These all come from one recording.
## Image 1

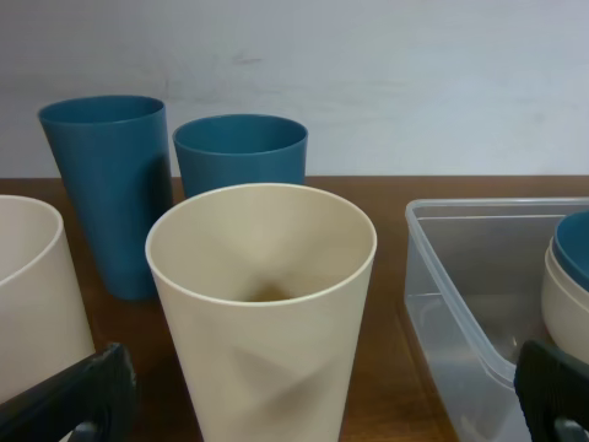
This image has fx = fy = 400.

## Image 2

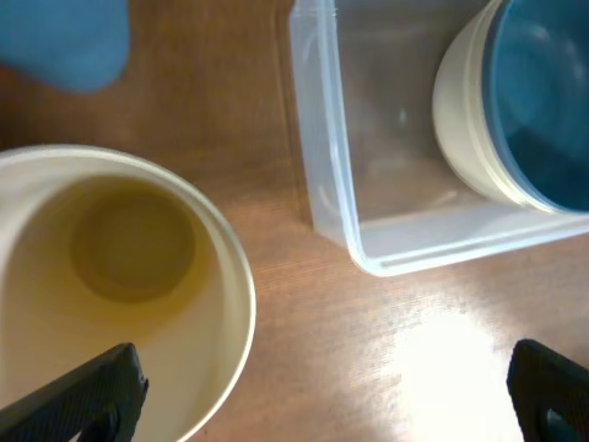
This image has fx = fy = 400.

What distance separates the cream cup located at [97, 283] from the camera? approximately 10.2 inches
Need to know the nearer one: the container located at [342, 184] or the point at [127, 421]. the point at [127, 421]
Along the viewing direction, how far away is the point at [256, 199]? approximately 11.4 inches
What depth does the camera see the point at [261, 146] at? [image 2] approximately 11.3 inches
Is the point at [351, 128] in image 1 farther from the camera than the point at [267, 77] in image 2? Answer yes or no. yes
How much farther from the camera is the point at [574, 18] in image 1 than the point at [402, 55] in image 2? 9.3 inches
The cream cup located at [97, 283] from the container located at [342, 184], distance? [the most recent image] approximately 6.5 inches
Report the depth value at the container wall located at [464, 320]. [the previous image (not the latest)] approximately 8.8 inches
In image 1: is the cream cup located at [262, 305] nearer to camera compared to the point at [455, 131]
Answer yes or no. yes
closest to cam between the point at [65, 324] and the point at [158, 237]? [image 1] the point at [158, 237]
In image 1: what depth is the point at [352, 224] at approximately 7.1 inches
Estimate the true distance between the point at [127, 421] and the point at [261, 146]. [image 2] approximately 8.6 inches
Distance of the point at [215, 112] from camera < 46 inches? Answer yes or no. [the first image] yes
